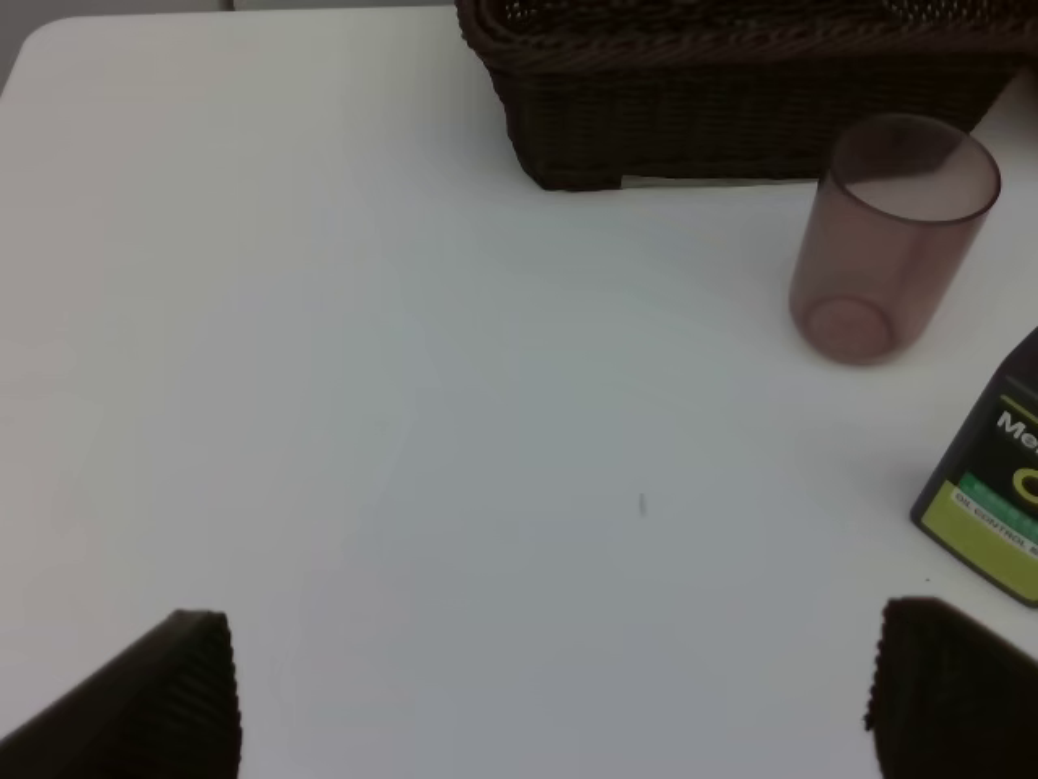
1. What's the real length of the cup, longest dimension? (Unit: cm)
Roughly 11.5 centimetres
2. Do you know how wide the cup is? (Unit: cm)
Roughly 6.7 centimetres
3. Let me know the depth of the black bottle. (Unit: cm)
Roughly 37.8 centimetres
